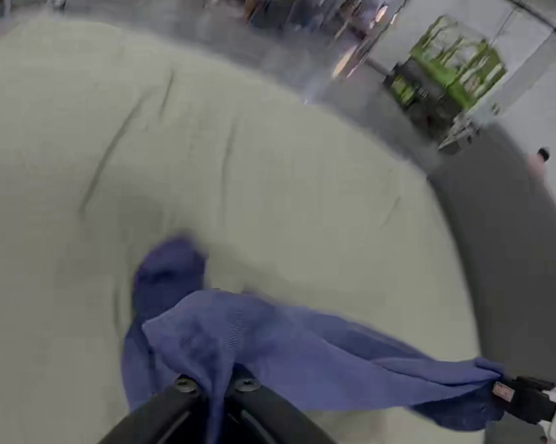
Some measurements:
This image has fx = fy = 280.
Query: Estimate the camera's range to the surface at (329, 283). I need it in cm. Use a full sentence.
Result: From the lens, the surface at (329, 283) is about 56 cm away.
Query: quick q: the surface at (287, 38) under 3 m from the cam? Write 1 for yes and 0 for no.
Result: 0
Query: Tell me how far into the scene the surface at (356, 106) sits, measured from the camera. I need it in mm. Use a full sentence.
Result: From where the picture was taken, the surface at (356, 106) is about 3338 mm away.
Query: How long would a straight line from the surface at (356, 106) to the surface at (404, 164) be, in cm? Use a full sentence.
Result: The distance of the surface at (356, 106) from the surface at (404, 164) is about 240 cm.
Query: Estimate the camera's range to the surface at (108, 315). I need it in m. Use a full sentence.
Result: The distance from the camera to the surface at (108, 315) is 0.31 m.
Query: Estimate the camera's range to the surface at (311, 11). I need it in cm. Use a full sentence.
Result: Measured from the camera, the surface at (311, 11) is 451 cm away.
